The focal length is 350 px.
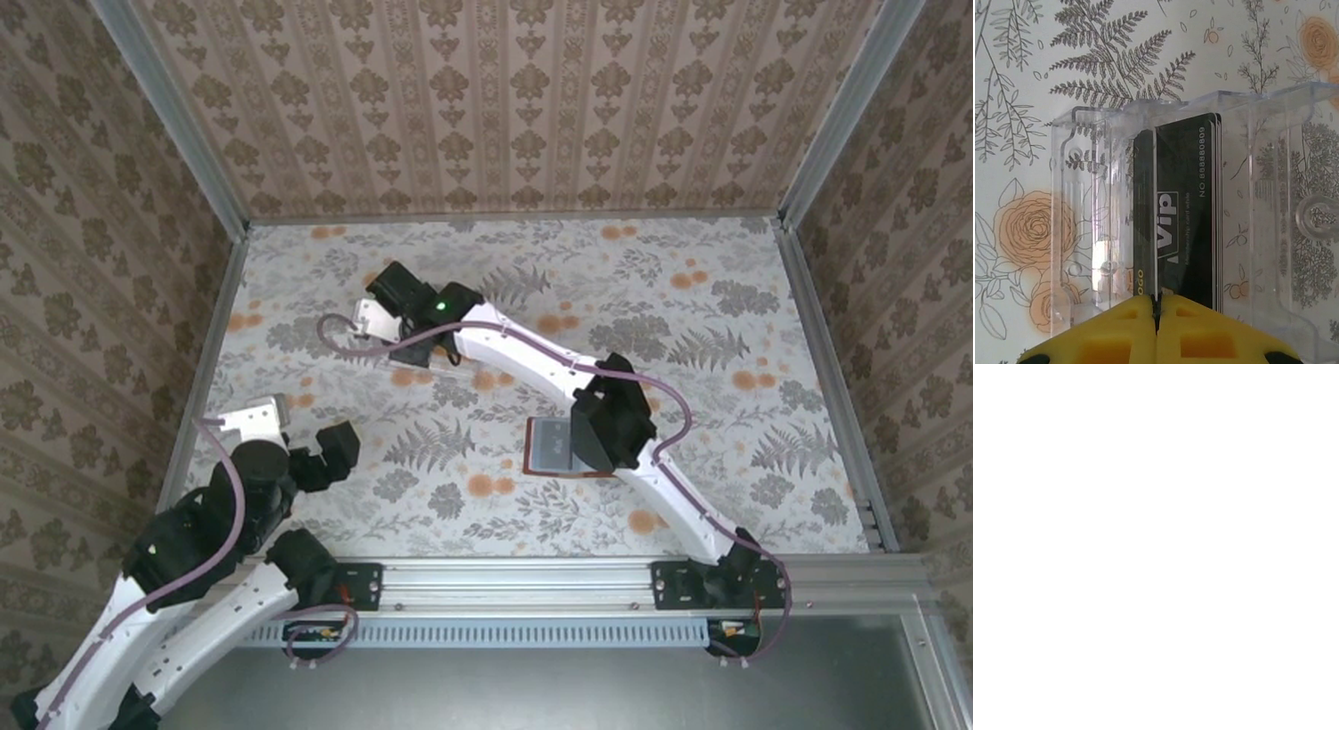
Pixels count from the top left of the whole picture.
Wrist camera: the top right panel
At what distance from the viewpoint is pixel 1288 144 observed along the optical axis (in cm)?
24.4

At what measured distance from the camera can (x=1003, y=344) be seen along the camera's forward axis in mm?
169

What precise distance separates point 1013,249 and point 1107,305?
5.9 centimetres

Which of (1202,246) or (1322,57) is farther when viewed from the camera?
(1322,57)

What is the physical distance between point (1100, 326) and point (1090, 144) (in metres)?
0.13

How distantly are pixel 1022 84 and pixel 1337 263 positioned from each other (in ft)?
0.81

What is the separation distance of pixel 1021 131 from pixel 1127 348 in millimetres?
138

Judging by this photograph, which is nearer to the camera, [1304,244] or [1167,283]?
[1167,283]

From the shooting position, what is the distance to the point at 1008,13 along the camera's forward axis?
176 mm

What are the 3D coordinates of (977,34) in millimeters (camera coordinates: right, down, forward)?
(-89, -74, 170)

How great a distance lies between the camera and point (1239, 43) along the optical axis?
231 mm

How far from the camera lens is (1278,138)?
0.24 metres

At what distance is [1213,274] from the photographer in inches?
4.89

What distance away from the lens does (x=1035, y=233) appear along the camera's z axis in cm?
17.8

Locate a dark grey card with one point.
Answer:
[1188, 191]

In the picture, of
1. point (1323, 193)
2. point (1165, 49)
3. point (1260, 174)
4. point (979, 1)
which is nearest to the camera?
point (979, 1)

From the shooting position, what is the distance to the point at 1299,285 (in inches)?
9.58

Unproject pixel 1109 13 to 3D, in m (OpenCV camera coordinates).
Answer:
(-0.027, -0.096, 0.197)

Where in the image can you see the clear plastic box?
(1309,138)
